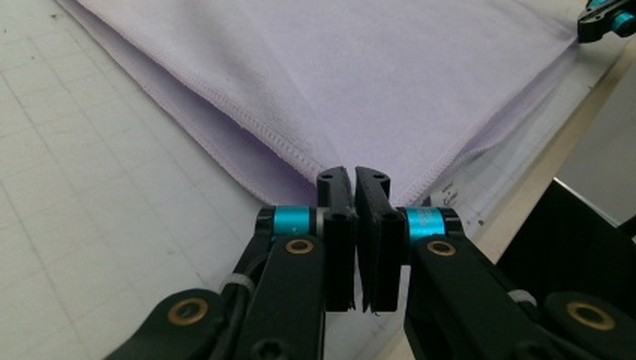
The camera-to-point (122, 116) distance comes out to 16 centimetres.
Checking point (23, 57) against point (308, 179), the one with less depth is point (308, 179).
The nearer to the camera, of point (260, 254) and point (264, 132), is point (260, 254).
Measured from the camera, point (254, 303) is 6 centimetres away.
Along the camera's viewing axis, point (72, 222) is 13 centimetres out.
